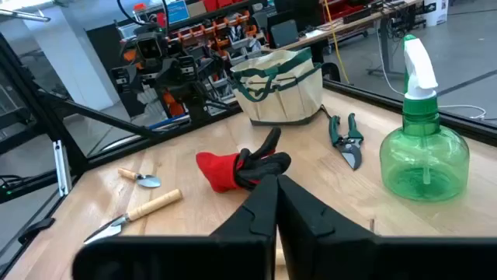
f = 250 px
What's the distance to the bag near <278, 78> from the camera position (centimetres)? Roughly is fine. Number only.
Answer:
50
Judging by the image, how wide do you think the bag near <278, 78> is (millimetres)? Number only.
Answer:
202
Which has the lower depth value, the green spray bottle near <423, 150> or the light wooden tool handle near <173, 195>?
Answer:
green spray bottle
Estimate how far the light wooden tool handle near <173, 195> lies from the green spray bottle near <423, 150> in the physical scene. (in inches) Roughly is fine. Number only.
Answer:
14
